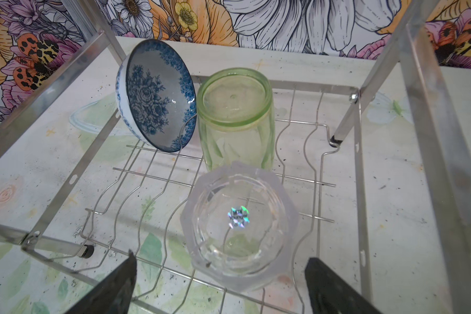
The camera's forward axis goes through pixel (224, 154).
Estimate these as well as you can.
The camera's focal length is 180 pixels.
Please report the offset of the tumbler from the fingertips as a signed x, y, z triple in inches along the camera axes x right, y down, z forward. (0.5, -3.3, 1.5)
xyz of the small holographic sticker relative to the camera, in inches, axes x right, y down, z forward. (0.4, 1.1, 4.1)
